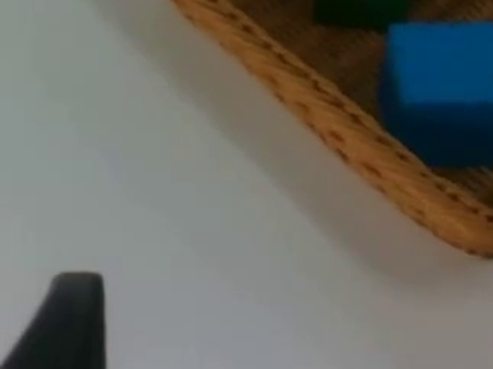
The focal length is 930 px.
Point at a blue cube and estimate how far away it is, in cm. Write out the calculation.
Pixel: (449, 92)
Edge pixels: (448, 23), (451, 167)
Size in the image = sqrt((451 - 448)^2 + (167 - 23)^2) = 144 px
Real size: about 6.8 cm
Distance from the camera = focal length * real size / size in the image = 930 * 6.8 / 144 = 43.9 cm
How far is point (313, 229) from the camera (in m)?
0.448
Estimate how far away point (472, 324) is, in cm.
41.4
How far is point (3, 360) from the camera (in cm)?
41.2
